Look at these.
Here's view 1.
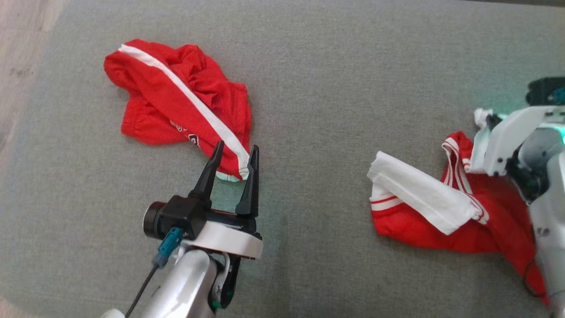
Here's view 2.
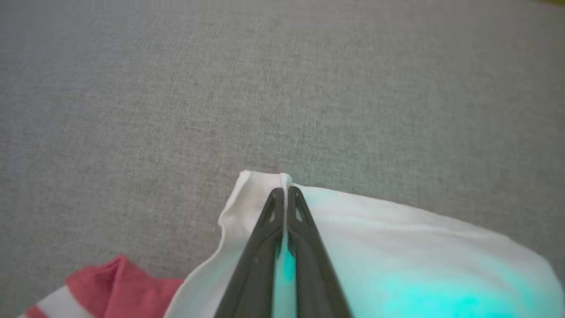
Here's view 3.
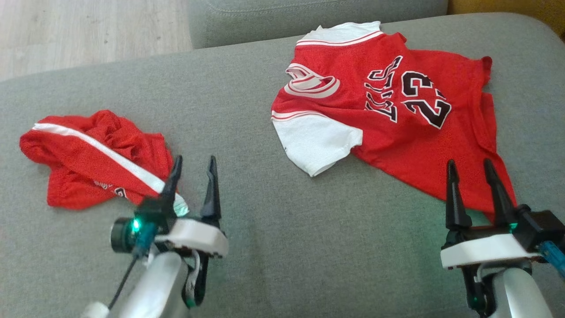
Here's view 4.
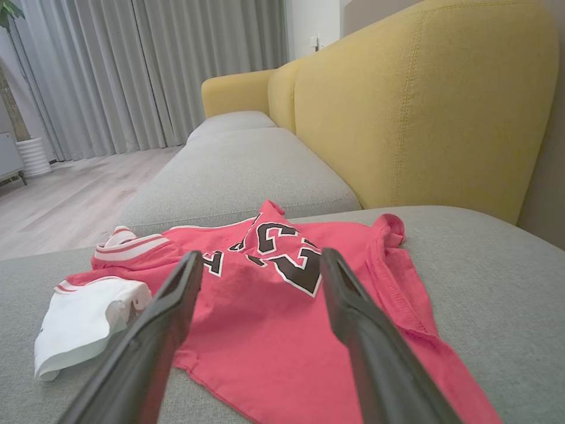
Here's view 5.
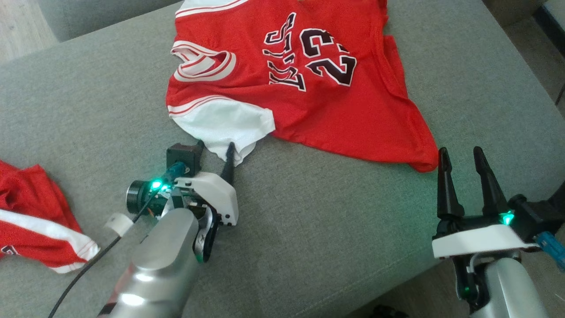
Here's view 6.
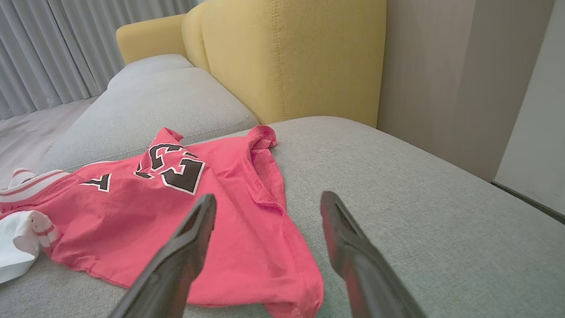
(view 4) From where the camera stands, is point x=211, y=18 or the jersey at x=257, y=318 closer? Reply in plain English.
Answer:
The jersey at x=257, y=318 is closest.
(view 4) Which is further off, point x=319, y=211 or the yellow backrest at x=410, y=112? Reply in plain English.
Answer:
Point x=319, y=211 is the more distant one.
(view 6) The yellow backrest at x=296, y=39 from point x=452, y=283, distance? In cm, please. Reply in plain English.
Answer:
They're about 52 centimeters apart.
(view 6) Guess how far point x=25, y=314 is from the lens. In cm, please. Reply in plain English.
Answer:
The depth is 17 centimeters.
